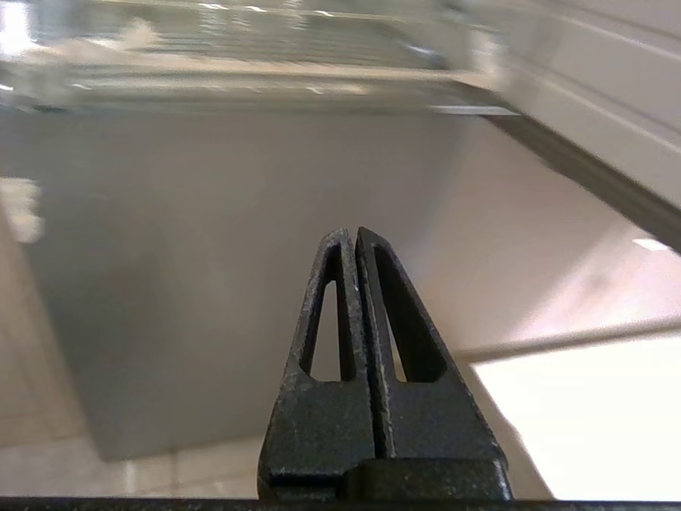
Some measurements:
I'd like the distance from the camera to point column 211, row 122. [cm]
Answer: 55.4 cm.
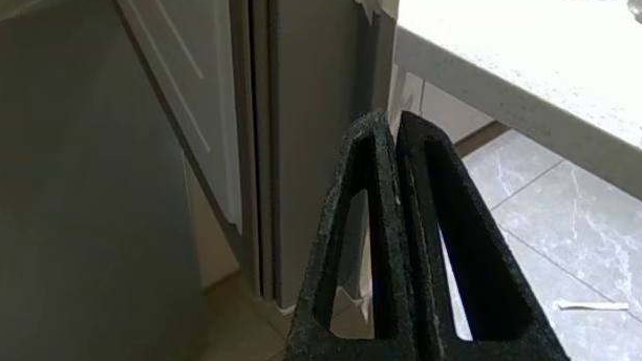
I'd like the distance from the camera to point column 195, row 268. [cm]
Answer: 112.7 cm.
